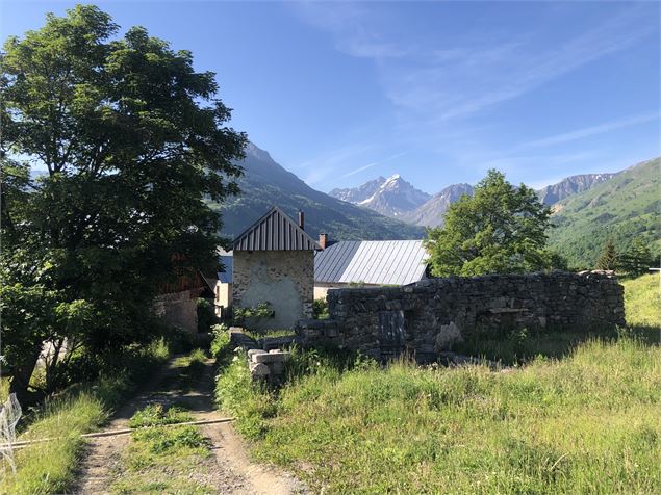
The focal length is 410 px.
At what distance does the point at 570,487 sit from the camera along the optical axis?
3.91 metres

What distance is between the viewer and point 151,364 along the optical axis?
41.3 feet

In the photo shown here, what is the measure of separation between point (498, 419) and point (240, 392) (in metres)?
4.33

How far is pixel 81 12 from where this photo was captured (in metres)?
11.5

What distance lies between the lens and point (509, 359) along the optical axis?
10.1m

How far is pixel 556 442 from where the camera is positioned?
486 centimetres

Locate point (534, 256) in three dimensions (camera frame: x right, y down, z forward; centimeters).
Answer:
(1269, 55, 2555)

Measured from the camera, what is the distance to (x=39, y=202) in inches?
400

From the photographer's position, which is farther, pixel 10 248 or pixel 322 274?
pixel 322 274

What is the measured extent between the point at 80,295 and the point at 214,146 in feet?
18.9

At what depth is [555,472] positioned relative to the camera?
4.16 metres

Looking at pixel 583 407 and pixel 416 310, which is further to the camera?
pixel 416 310

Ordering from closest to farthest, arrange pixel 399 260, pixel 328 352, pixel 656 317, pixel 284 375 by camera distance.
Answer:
pixel 284 375, pixel 328 352, pixel 656 317, pixel 399 260

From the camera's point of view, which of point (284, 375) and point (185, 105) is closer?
point (284, 375)

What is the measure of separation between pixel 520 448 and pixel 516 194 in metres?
26.5

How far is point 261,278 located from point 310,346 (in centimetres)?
1155

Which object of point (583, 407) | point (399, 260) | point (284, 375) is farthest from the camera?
point (399, 260)

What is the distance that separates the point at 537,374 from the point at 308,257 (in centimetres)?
1426

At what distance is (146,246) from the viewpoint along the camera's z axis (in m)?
11.8

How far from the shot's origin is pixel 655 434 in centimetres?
485

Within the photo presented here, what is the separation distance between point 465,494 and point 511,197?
89.2 feet

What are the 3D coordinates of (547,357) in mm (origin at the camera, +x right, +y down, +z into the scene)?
(5130, 2602, 9734)

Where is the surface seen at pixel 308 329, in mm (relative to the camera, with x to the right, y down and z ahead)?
(-527, 1969, 9898)
